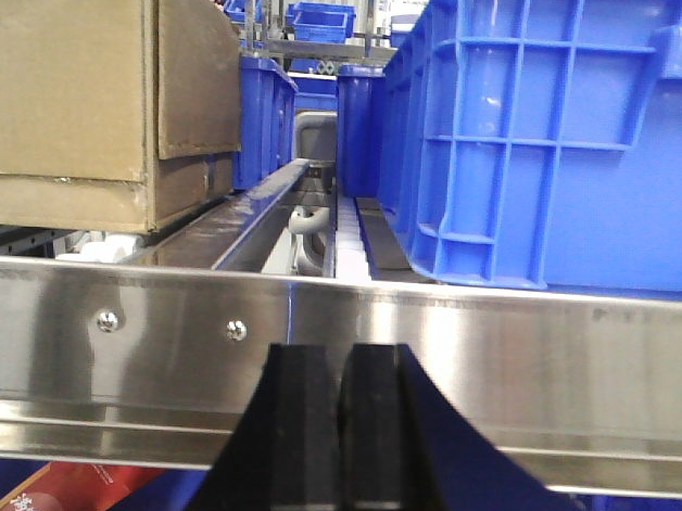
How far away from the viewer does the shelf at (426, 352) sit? 10 inches
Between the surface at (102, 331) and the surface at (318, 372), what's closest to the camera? the surface at (318, 372)
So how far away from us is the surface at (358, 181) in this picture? 28 inches
